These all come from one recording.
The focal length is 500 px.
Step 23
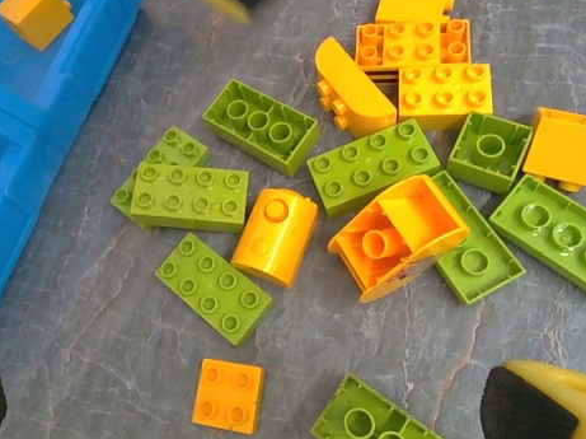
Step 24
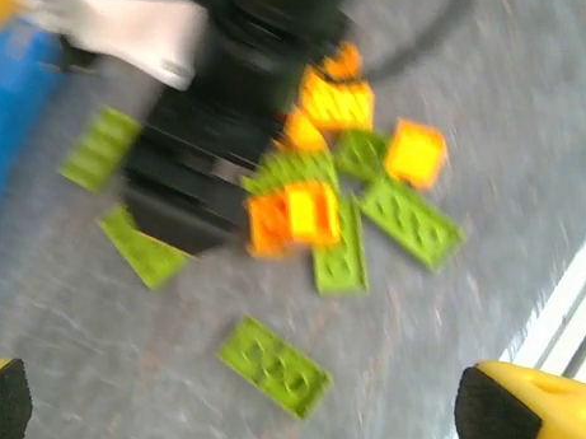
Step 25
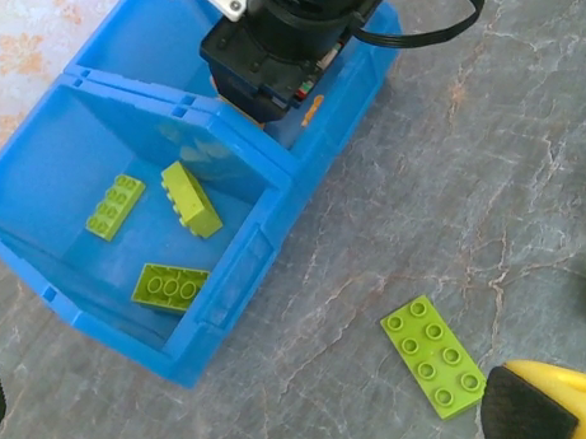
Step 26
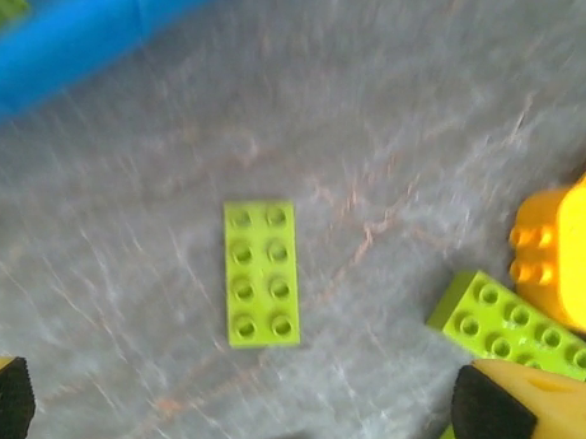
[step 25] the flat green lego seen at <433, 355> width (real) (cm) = 3.2
